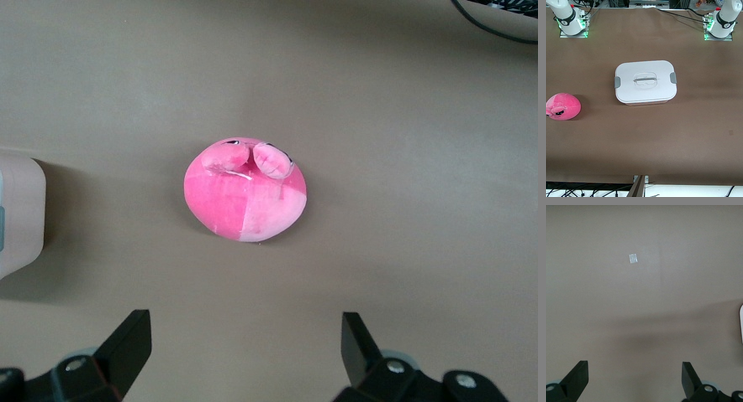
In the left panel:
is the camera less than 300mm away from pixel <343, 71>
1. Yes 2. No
2.
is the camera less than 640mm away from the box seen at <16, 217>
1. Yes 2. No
1.
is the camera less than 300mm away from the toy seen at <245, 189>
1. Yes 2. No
2.
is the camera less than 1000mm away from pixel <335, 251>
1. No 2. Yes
2.
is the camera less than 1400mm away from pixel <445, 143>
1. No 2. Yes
2.
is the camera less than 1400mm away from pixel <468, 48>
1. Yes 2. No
1.
